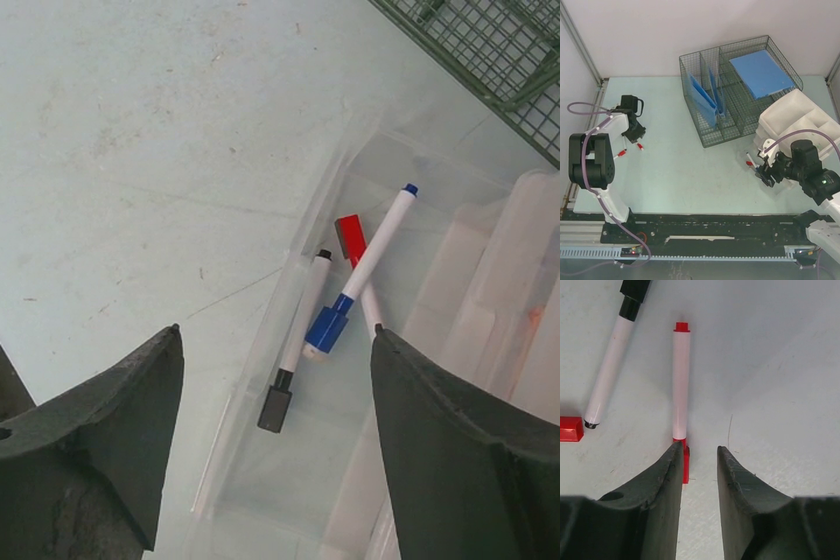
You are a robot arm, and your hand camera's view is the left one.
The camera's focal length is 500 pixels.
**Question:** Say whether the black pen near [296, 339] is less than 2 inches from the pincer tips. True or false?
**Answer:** False

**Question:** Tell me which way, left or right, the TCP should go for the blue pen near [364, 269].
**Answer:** right

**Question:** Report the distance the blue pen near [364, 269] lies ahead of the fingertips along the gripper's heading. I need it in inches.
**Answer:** 3.9

